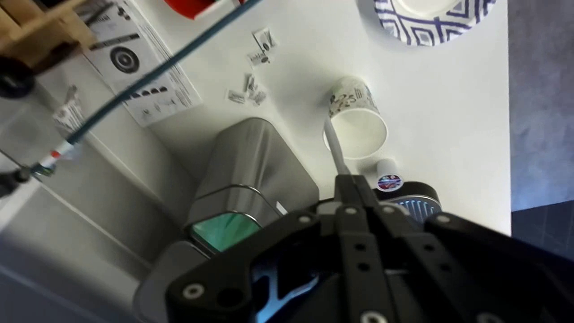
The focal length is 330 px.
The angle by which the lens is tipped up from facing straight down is 42°.
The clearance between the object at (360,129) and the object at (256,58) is 9.9 cm.
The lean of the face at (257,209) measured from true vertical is 4°.
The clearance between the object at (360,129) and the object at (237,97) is 14.6 cm.
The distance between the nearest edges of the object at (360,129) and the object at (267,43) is 9.9 cm.
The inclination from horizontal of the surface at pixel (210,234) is 76°.
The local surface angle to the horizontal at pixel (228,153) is 90°.
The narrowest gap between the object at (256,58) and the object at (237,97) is 5.3 cm.
